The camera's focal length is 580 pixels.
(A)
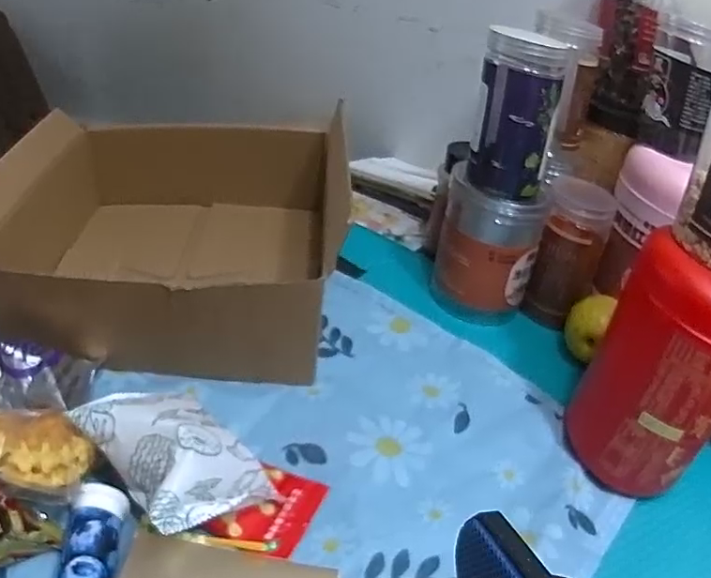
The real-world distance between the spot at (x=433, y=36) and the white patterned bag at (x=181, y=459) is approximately 52.1 centimeters.
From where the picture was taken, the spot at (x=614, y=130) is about 45.5 centimeters away.
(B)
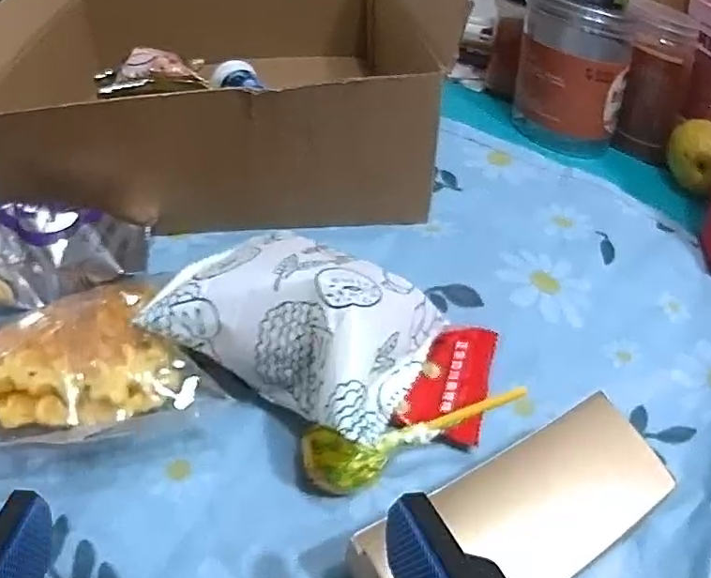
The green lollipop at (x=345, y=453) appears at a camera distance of 17.9 centimeters.
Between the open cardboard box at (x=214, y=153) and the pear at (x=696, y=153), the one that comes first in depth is the open cardboard box.
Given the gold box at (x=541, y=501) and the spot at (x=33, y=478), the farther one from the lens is the spot at (x=33, y=478).
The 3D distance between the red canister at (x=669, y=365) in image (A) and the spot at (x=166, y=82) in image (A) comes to 83.2 centimeters.
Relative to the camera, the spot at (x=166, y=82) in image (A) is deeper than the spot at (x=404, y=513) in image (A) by 55.3 centimeters.
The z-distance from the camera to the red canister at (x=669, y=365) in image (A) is 28.7 centimeters.
